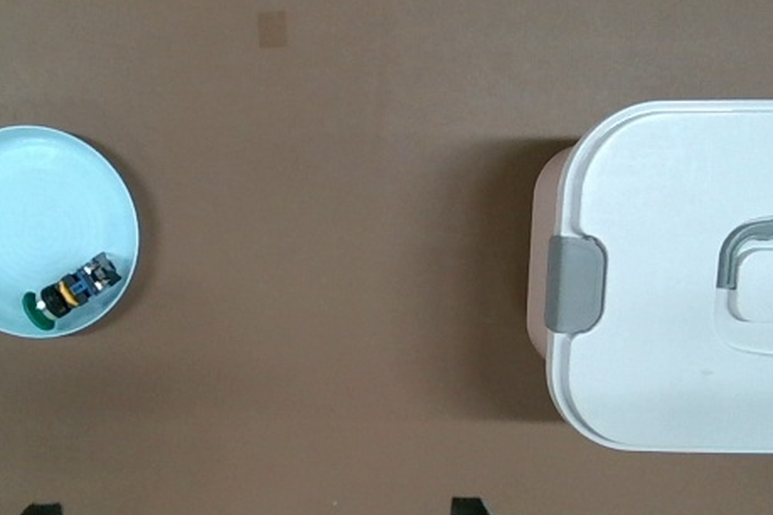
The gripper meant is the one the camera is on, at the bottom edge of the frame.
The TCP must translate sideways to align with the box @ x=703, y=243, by 27.5 cm right.
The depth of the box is 43.0 cm.
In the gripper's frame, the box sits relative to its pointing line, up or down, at 5.4 cm up.
